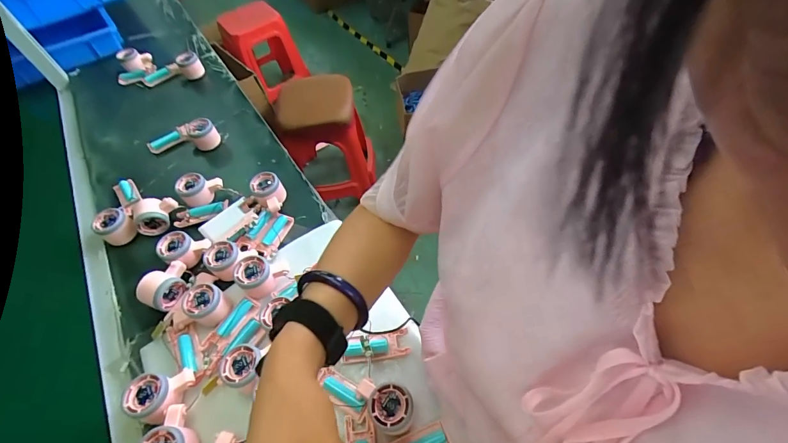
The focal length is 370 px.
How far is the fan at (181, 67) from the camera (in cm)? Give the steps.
Endpoints: (144, 86), (199, 58)
Physical size ≈ 17.4 cm
Size in pixels = √((199 − 144)² + (86 − 58)²) = 62 px
Depth = focal length × physical size ÷ size in pixels = 370 × 17.4 ÷ 62 = 103.8 cm
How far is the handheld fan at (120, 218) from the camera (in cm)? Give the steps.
Endpoints: (119, 180), (118, 246)
Physical size ≈ 13.5 cm
Size in pixels = √((119 − 118)² + (246 − 180)²) = 66 px
Depth = focal length × physical size ÷ size in pixels = 370 × 13.5 ÷ 66 = 75.7 cm
